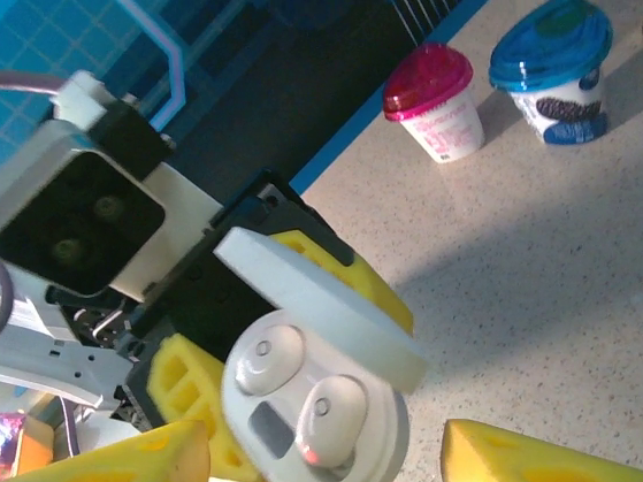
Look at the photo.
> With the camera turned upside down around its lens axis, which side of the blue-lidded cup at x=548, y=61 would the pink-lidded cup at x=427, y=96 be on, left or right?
right
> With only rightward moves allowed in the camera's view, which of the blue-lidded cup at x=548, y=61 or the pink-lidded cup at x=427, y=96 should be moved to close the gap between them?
the pink-lidded cup
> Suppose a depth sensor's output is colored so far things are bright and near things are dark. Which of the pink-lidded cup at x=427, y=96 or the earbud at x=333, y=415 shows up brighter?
the pink-lidded cup
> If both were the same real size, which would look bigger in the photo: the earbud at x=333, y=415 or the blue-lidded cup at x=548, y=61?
the earbud
